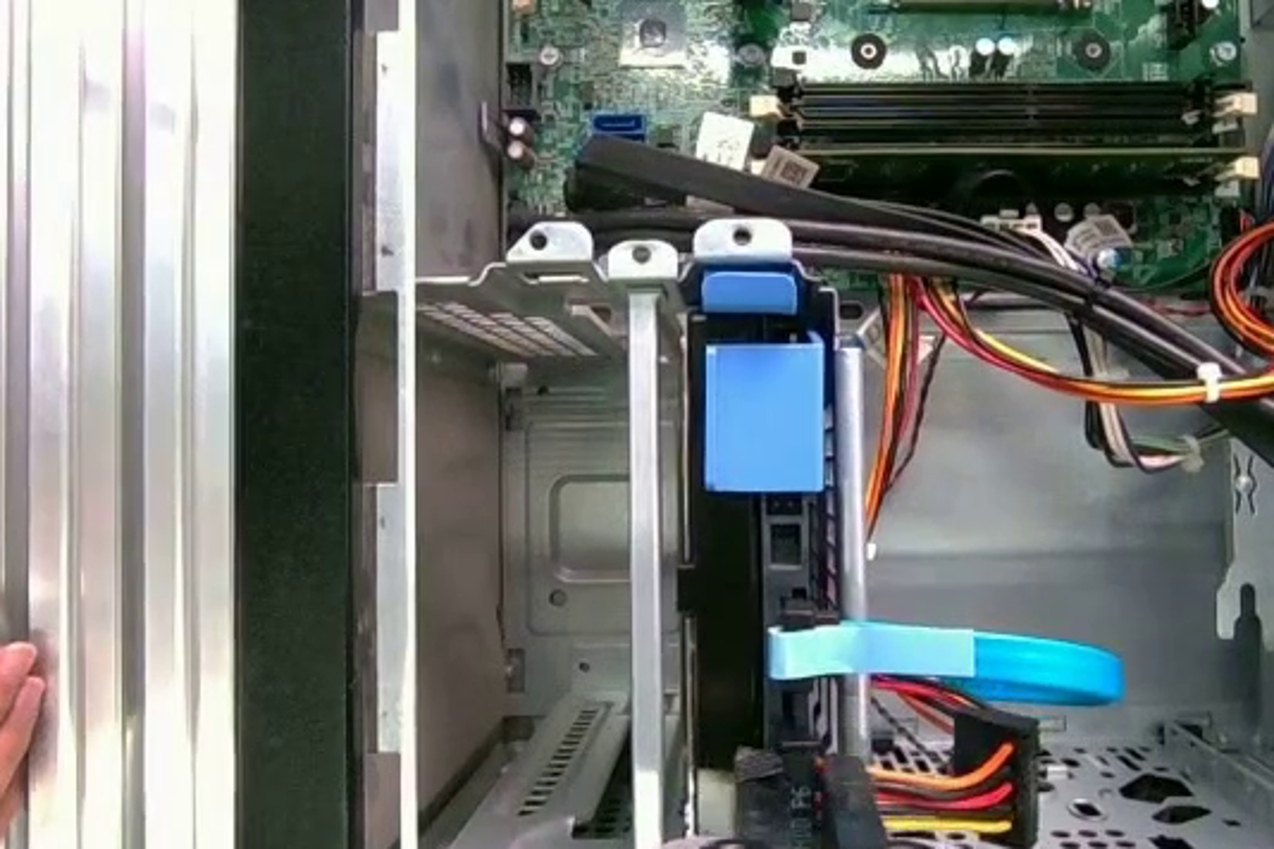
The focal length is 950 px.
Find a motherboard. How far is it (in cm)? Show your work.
Position in the image: (974, 27)
Edge pixels: (509, 64), (1241, 64)
Span in pixels = 1241 - 509 = 732 px
Physical span ≈ 24.0 cm
Depth = focal length × physical span / span in pixels = 950 × 24.0 / 732 = 31.1 cm
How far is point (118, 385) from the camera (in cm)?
32.5
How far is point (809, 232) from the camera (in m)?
0.236
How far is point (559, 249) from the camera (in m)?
0.166
